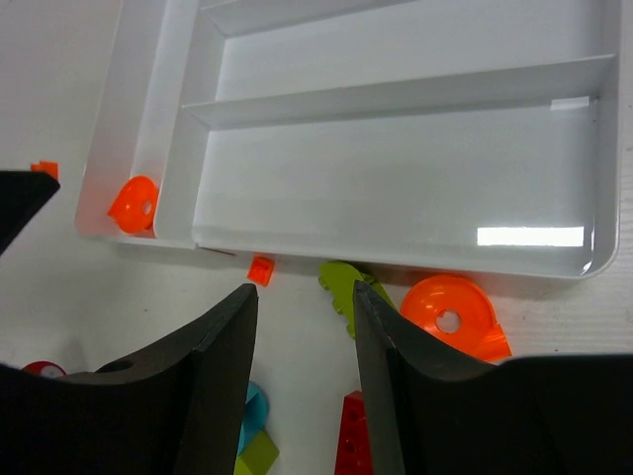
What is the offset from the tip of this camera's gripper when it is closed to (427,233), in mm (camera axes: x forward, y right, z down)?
(76, 68, -23)

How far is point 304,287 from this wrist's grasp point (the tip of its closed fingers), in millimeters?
106

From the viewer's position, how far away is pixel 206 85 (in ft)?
0.998

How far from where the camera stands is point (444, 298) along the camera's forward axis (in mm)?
201

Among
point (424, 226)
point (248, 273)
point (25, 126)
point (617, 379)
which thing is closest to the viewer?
point (617, 379)

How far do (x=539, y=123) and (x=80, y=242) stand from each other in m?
0.382

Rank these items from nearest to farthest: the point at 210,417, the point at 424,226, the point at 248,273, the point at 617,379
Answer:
the point at 617,379 → the point at 210,417 → the point at 424,226 → the point at 248,273

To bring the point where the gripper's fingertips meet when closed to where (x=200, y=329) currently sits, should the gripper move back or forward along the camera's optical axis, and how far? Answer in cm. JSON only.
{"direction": "back", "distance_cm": 5.1}

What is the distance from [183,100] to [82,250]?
182 millimetres

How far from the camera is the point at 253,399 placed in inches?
9.57

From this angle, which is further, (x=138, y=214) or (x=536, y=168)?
(x=138, y=214)

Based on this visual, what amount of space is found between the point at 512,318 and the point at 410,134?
0.120 m

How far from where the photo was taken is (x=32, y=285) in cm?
38.7

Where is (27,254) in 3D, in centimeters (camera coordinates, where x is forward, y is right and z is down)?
(40.1, -30.2, 1.5)

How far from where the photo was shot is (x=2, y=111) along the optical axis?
1.572 feet

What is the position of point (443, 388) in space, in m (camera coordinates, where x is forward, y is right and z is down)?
(0.043, 0.014, 0.016)

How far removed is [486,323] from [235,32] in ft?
0.942

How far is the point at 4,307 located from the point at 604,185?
0.519 meters

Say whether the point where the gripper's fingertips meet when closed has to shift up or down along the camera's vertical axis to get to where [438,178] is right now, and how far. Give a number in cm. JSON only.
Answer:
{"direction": "up", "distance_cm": 5.5}

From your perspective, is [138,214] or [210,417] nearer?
[210,417]

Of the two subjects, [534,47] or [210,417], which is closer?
[210,417]

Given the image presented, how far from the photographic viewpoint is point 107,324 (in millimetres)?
330

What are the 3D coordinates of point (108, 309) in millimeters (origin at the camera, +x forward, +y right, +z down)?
(333, -180, 59)

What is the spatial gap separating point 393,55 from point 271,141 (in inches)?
3.95

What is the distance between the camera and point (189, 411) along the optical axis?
66 millimetres

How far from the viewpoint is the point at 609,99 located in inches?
7.28

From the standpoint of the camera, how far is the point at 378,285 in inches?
9.06
